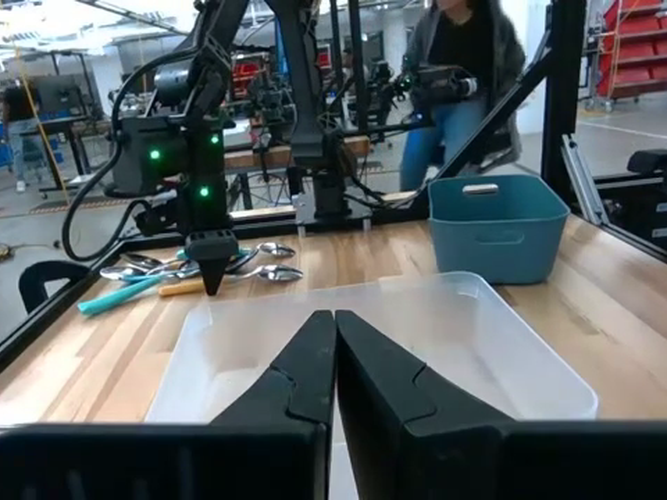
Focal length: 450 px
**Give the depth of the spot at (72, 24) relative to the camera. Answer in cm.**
Around 429.7 cm.

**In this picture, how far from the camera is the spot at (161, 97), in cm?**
Around 48.9 cm.

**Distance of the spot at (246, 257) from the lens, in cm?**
Around 65.7 cm.

